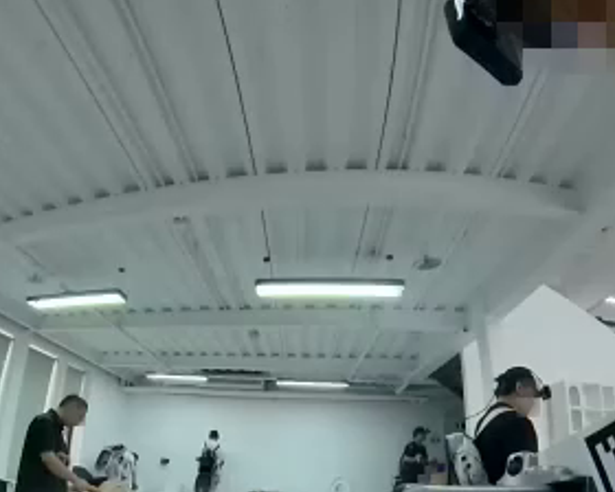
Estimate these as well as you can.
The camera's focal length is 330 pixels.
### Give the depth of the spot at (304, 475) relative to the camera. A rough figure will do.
Somewhere near 442 cm.

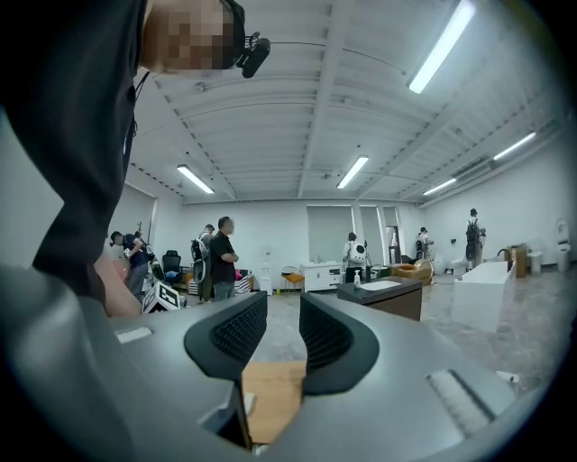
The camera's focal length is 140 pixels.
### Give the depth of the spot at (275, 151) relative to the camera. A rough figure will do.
Somewhere near 218 cm.

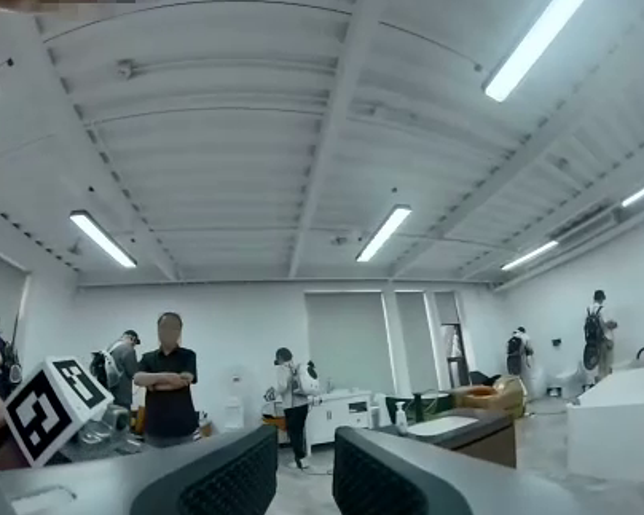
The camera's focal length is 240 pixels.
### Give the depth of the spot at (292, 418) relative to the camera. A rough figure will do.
Somewhere near 227 cm.

